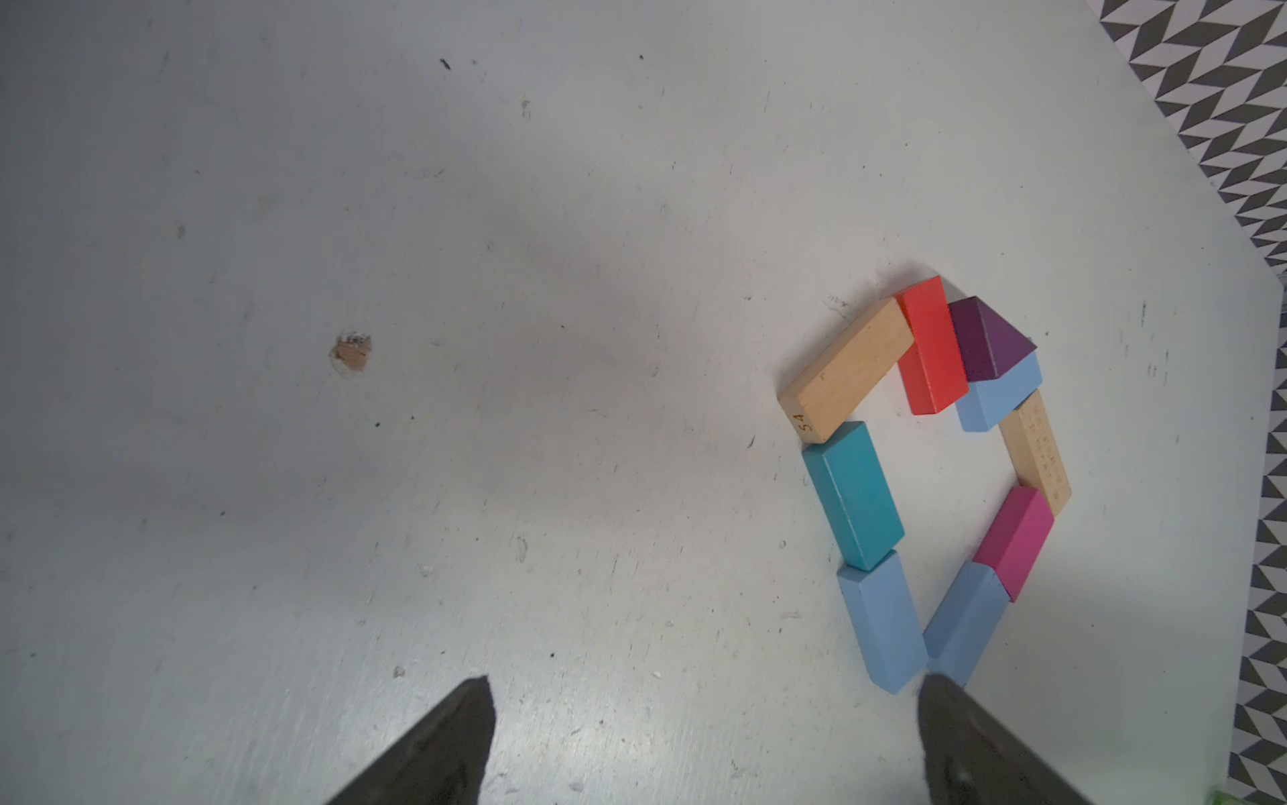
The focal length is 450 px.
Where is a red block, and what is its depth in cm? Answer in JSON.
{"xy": [930, 350], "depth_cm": 23.3}
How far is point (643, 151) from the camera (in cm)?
18.1
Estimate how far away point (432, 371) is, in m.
0.146
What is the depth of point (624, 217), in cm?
17.7
